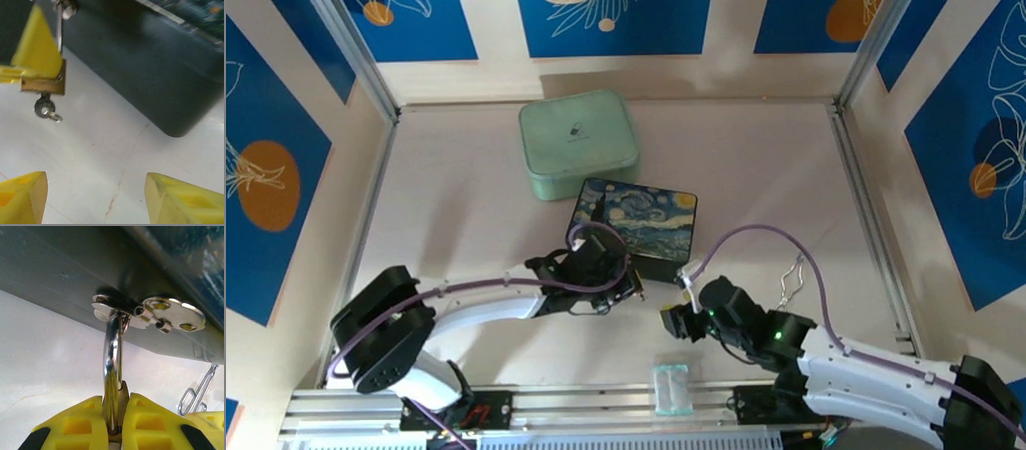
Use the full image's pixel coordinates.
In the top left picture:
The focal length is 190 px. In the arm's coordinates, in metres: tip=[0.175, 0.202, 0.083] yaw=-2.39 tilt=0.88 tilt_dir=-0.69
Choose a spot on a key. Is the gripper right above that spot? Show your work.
Key: pixel (44, 107)
Spot straight below the gripper: (109, 186)
Gap right in the picture ≈ -0.036 m
Gap up in the picture ≈ 0.048 m
Picture right, in the arm's axes = (cos(yaw), sin(yaw)) = (cos(-2.39), sin(-2.39)) = (-0.731, -0.683)
Picture up, in the arm's axes = (-sin(yaw), cos(yaw)) = (0.683, -0.731)
Move = gap right × picture right + gap up × picture up = -0.036 × (-0.731, -0.683) + 0.048 × (0.683, -0.731) = (0.059, -0.011) m
Goal = tip + move = (0.175, 0.202) + (0.059, -0.011) = (0.234, 0.191) m
Distance to move = √(0.059² + (-0.011)²) = 0.060 m
Lined up (within 0.02 m)? 0.060 ≥ 0.02, so no
